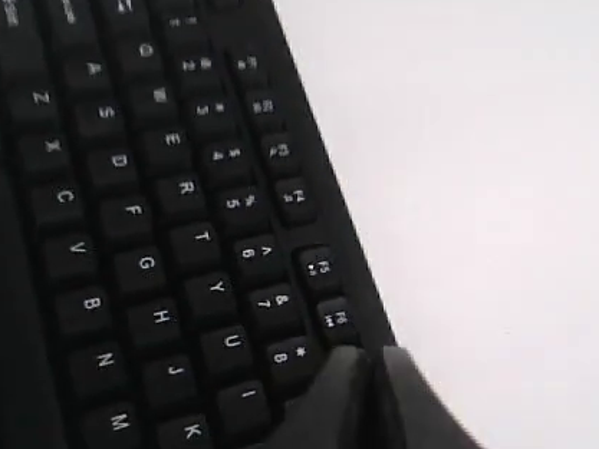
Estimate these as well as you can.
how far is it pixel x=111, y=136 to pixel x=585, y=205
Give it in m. 0.206 metres
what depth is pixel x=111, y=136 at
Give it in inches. 9.9 inches
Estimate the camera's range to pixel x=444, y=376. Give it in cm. 26.7 centimetres
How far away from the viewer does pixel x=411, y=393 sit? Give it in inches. 3.8 inches
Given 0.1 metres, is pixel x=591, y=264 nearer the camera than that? No
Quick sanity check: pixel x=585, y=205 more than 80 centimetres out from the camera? No
